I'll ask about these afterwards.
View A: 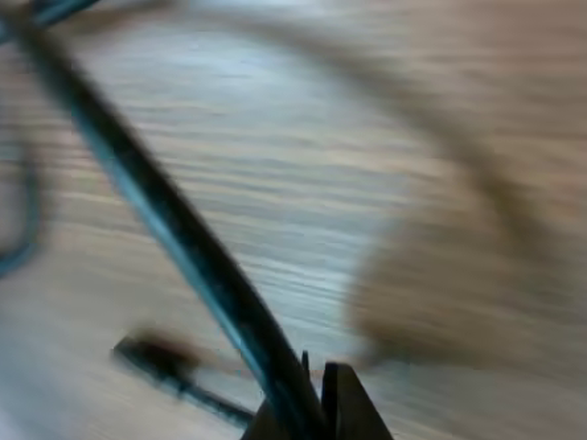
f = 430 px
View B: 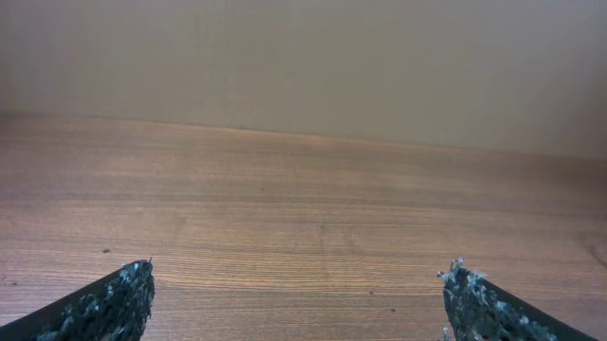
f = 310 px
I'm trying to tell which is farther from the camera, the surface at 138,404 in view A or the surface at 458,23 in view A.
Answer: the surface at 138,404 in view A
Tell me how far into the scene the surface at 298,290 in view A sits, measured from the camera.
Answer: about 0.104 meters
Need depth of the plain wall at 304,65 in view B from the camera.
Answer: about 0.566 meters
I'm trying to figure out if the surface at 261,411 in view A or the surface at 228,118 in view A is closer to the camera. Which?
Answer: the surface at 261,411 in view A
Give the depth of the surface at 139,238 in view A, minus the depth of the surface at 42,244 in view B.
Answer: -0.180 meters
